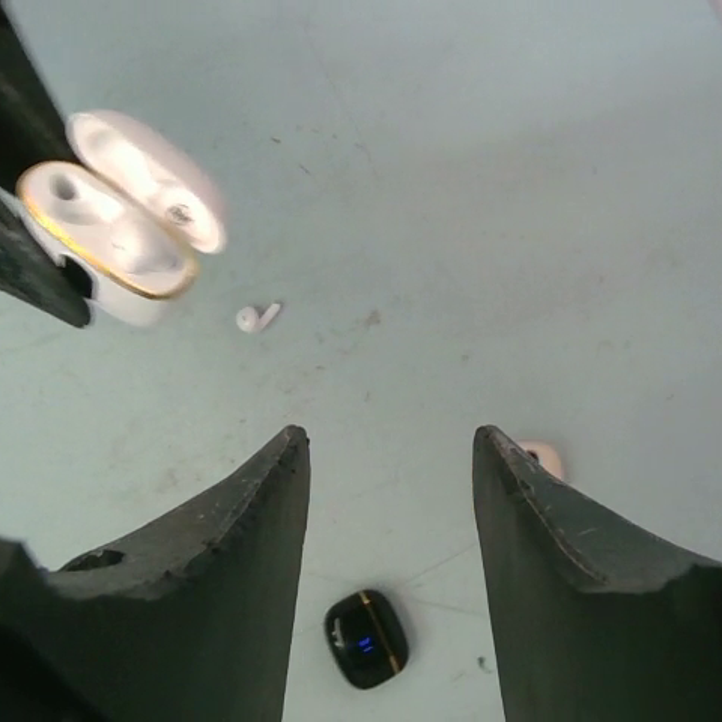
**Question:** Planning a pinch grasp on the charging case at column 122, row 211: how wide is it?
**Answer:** ~5.1 centimeters

